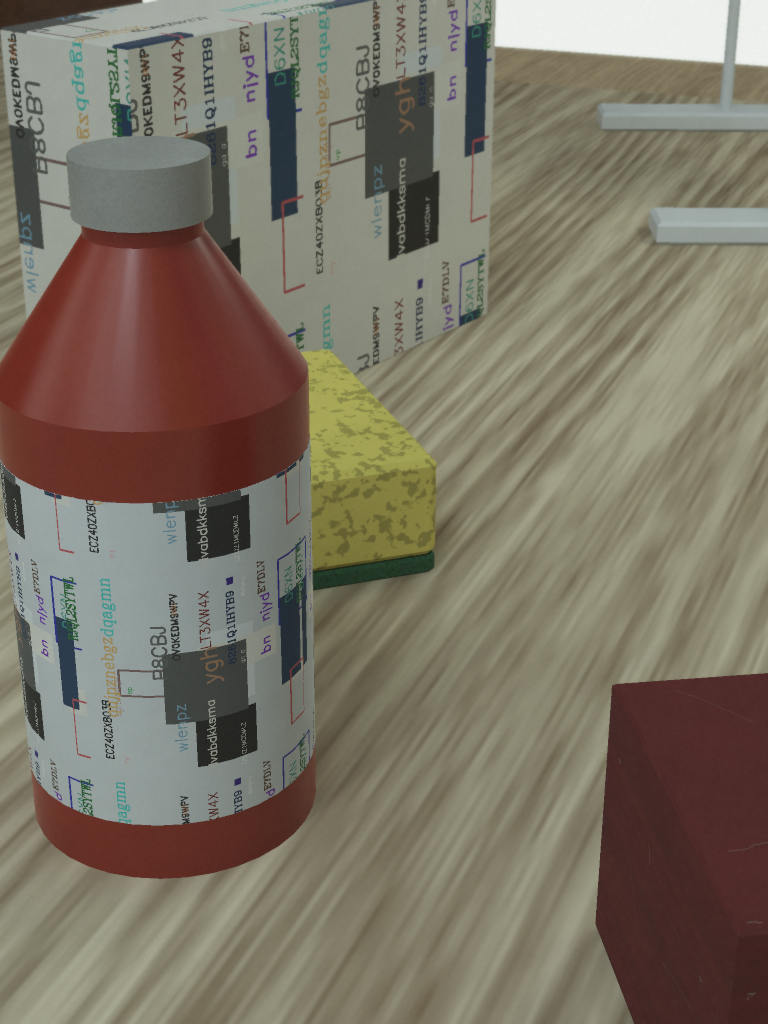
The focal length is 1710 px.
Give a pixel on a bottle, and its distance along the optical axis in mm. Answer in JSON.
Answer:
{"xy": [159, 533], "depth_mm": 357}

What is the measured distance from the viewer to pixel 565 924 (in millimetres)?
380

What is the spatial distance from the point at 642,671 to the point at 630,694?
0.439ft

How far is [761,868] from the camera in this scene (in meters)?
0.296

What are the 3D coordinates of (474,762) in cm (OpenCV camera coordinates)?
(2.3, 6.4, 43.8)

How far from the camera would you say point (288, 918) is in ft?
1.253

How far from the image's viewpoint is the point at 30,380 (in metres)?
0.357

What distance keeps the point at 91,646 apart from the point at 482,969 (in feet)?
0.359

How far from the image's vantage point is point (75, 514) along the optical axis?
14.07 inches

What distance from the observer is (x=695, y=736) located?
0.334m

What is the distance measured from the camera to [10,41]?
576 millimetres

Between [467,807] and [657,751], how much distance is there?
0.329ft

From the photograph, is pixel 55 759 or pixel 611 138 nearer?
pixel 55 759

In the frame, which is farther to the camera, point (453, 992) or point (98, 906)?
point (98, 906)

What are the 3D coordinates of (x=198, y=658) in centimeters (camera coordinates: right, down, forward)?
(-4.0, 3.2, 37.2)

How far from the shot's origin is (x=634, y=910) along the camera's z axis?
345 mm

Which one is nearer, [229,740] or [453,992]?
[453,992]

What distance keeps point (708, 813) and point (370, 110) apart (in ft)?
1.330
